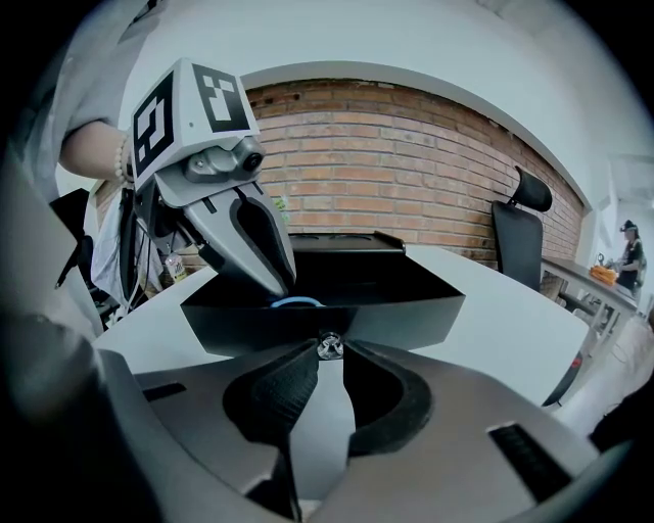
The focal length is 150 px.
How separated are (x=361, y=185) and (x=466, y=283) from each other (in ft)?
1.624

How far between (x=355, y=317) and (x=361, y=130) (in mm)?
695

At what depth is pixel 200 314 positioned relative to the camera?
97mm

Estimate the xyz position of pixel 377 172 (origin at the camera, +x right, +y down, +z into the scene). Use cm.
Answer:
(18.7, -36.4, 54.9)

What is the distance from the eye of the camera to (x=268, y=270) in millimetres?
122

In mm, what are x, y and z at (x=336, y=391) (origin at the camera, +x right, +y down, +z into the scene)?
(5, 101, 99)

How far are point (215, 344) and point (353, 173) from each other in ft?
2.127

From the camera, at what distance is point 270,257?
6.10 inches

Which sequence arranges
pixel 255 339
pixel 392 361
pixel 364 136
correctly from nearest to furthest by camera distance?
pixel 392 361, pixel 255 339, pixel 364 136

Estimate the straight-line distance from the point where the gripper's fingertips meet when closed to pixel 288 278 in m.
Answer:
0.066

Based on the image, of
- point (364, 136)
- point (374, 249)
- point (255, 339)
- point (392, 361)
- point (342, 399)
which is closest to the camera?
point (392, 361)

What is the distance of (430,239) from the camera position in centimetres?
62.6

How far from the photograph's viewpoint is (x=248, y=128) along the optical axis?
9.5 cm

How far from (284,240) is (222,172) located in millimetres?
87

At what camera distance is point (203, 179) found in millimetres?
81

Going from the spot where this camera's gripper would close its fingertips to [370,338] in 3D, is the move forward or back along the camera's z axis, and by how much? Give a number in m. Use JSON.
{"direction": "forward", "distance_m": 0.021}

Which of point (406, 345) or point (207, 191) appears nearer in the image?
point (207, 191)

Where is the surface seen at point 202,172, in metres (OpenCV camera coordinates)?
(-0.086, -0.061, 0.076)

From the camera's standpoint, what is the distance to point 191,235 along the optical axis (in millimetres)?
92

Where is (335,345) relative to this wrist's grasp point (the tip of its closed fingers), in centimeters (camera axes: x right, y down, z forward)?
(1.1, 1.2, 0.5)

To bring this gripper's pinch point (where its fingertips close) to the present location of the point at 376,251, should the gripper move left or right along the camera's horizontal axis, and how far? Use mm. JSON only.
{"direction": "right", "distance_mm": 74}

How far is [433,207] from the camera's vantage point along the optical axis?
581mm

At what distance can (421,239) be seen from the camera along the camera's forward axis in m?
0.628

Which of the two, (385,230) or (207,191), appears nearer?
(207,191)

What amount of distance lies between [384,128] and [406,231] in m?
0.445

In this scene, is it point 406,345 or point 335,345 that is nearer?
point 335,345

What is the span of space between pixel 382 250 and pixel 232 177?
0.202 metres
